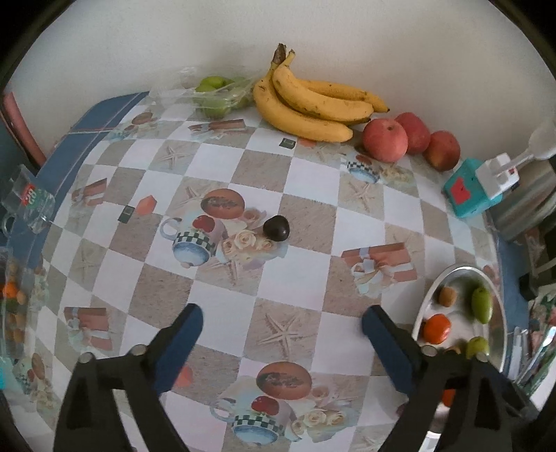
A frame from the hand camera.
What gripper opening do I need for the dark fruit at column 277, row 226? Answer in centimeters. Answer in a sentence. A gripper closing on the dark fruit at column 277, row 226 needs an opening of about 2.7 cm.
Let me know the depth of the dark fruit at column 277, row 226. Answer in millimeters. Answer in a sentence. The distance from the camera to the dark fruit at column 277, row 226 is 216 mm.
